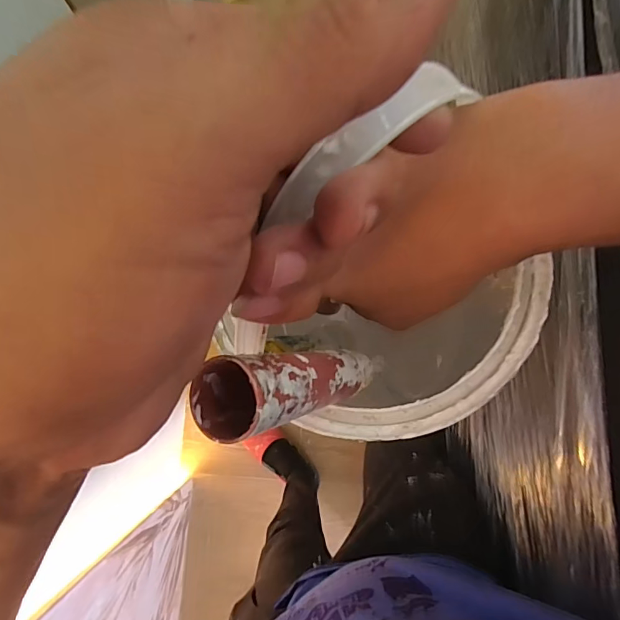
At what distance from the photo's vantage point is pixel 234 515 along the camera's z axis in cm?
139.7

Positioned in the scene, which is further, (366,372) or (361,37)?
(366,372)

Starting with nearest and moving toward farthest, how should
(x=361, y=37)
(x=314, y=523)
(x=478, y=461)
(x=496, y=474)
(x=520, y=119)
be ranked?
(x=361, y=37)
(x=520, y=119)
(x=496, y=474)
(x=478, y=461)
(x=314, y=523)

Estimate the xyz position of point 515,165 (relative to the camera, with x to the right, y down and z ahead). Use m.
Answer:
(0.065, -0.045, 0.140)

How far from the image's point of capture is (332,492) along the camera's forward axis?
1.36 meters

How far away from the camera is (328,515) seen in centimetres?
134.2

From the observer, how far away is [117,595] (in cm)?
89.3

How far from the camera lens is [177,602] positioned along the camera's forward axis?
1297mm

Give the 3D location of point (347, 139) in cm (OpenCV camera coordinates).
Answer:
(1.0, -4.4, 11.6)

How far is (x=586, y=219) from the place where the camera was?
13.6 cm

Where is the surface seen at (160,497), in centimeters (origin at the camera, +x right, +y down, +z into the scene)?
(-38.9, 49.0, 116.0)

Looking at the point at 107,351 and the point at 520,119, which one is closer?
the point at 107,351

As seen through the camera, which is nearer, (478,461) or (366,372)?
(366,372)

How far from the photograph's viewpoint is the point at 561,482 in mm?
438

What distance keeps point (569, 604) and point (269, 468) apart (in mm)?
1019

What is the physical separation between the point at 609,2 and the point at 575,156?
0.34 m

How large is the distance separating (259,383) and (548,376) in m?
0.42

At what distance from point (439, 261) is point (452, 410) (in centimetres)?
7.4

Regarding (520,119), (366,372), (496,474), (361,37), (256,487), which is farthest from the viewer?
(256,487)

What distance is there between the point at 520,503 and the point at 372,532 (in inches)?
7.93

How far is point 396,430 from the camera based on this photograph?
0.20 m

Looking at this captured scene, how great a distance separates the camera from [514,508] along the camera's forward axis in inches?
21.40

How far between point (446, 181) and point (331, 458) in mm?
1331
